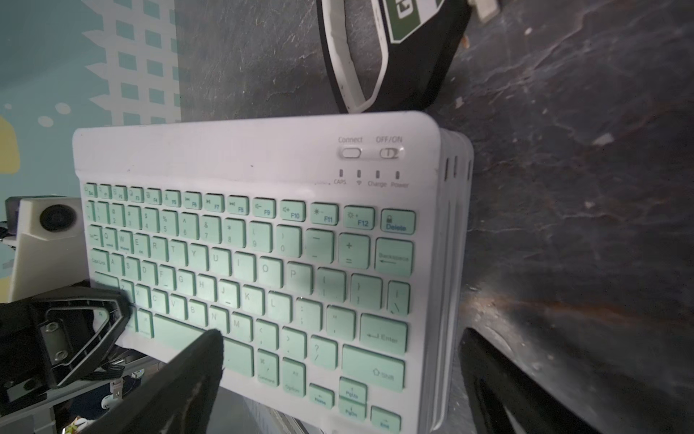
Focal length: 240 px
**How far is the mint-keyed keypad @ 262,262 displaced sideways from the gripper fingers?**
left 0.041 metres

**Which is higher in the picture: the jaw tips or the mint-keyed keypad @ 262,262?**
the mint-keyed keypad @ 262,262

